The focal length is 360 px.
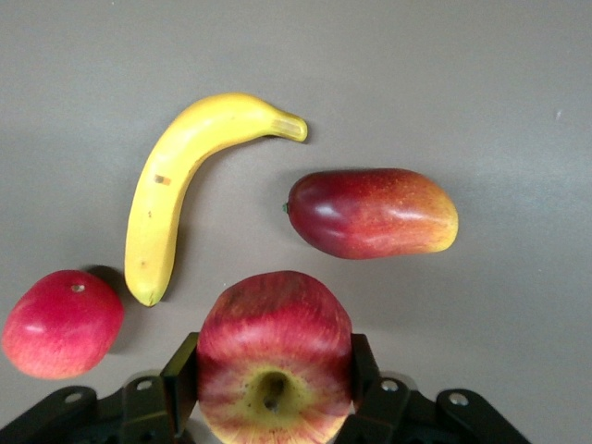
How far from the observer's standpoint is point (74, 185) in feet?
0.97

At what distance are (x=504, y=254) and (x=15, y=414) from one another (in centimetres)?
46.2

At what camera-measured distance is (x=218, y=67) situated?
27.8cm

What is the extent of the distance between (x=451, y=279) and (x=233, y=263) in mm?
182

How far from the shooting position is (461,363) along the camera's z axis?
306 mm

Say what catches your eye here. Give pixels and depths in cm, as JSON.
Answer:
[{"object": "apple", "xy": [273, 355], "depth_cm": 13.1}, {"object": "rounder pinkish-red fruit", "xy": [61, 324], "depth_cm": 24.7}]

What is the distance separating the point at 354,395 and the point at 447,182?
0.663 feet

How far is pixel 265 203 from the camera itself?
0.29 metres

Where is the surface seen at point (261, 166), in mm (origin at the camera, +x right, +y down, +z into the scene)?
(-30, -47, 288)

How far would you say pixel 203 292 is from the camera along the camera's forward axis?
1.005 ft

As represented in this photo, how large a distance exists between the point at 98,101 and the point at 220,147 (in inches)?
4.42

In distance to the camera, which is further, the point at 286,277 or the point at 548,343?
the point at 548,343

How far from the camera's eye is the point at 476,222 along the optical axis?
287mm

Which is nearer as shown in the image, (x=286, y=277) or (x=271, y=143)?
(x=286, y=277)

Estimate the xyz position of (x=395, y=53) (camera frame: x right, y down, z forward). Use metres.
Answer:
(0.073, -0.131, 0.270)

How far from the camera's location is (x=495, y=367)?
305 mm

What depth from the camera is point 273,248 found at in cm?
29.8

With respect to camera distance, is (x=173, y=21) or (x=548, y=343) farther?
(x=548, y=343)
